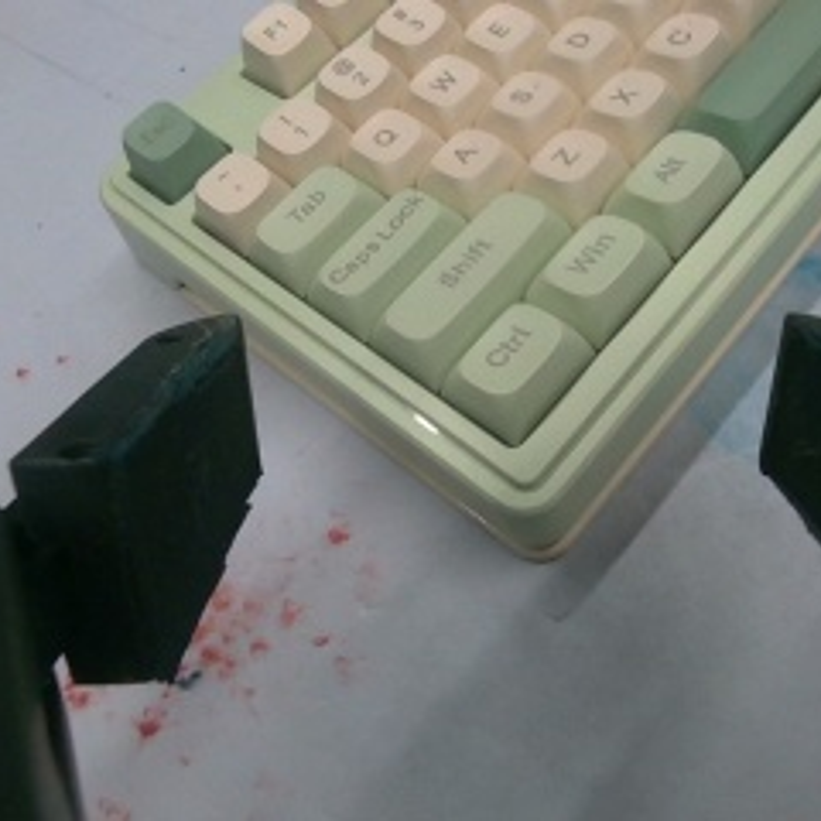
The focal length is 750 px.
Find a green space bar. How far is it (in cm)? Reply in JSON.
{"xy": [812, 35], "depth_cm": 14.6}
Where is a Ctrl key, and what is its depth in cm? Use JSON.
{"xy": [514, 374], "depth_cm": 12.5}
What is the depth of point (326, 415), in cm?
16.6
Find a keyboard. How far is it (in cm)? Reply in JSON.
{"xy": [494, 196], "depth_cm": 14.9}
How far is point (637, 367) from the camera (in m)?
0.13
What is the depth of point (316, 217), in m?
0.15
